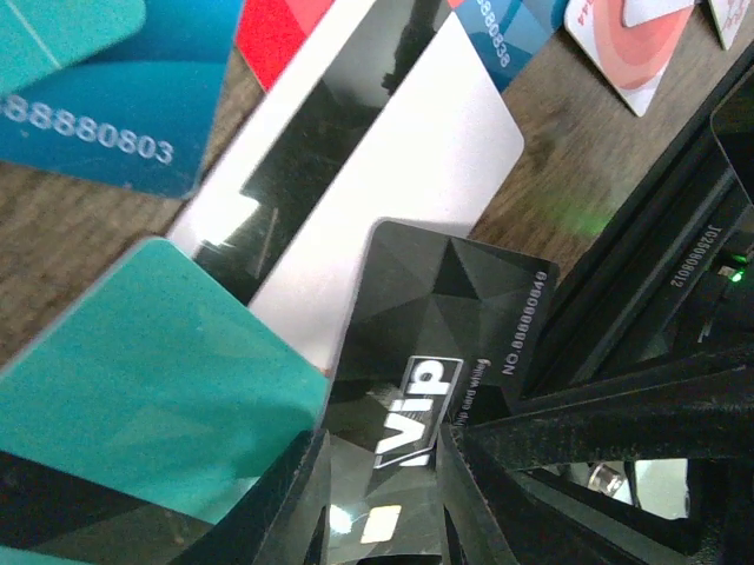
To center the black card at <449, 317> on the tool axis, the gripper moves 0.6 in right and 0.8 in up.
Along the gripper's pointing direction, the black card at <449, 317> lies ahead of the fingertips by 0.8 in.
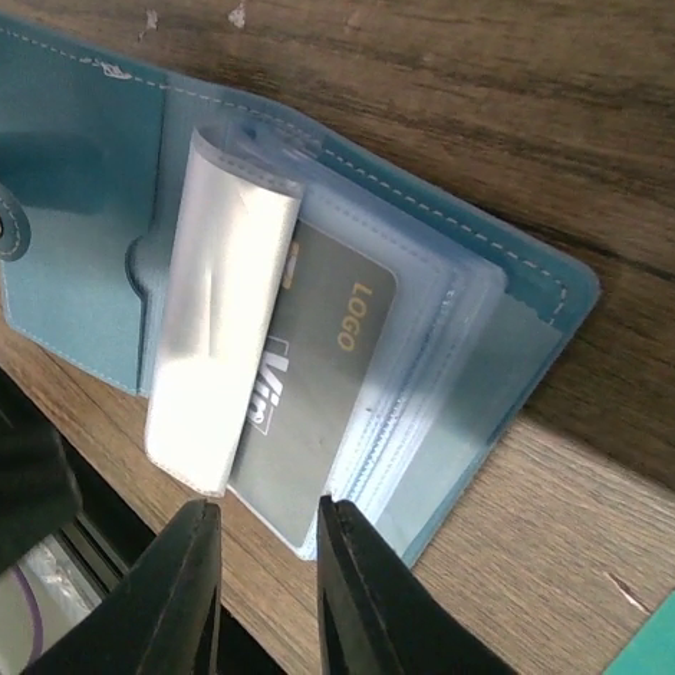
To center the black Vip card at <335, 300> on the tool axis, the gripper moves 0.5 in right and 1.2 in up.
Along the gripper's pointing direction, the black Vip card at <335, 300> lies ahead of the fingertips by 1.1 in.
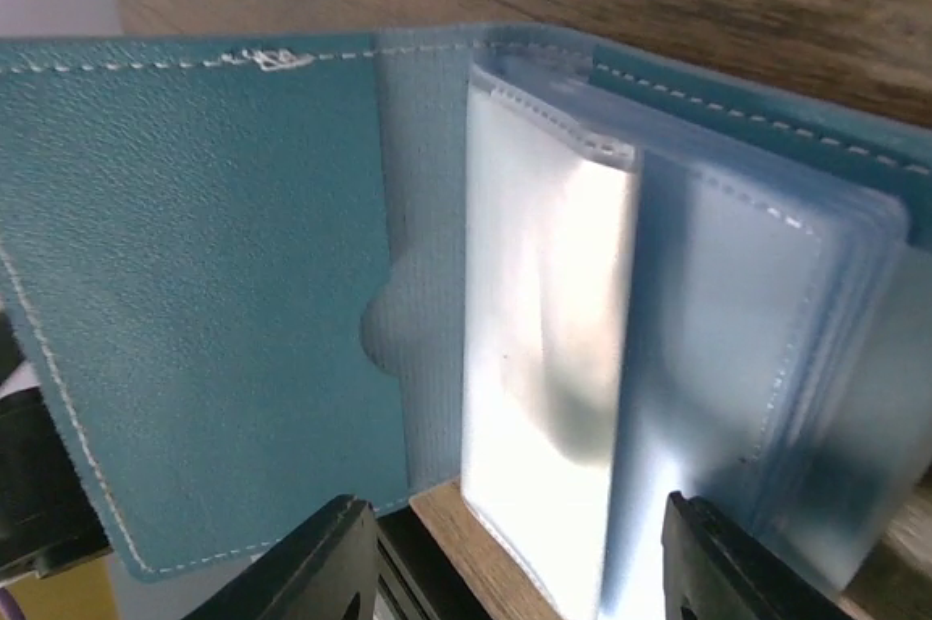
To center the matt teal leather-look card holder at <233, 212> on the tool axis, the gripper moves 1.8 in left and 1.7 in up.
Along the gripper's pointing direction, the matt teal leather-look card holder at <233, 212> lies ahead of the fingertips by 0.9 in.
